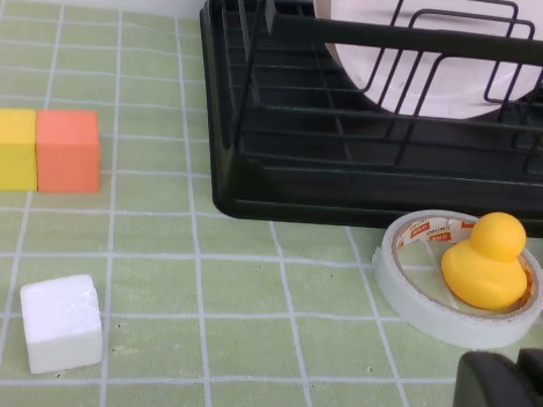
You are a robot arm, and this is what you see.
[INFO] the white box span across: 1.3 inches
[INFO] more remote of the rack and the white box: the rack
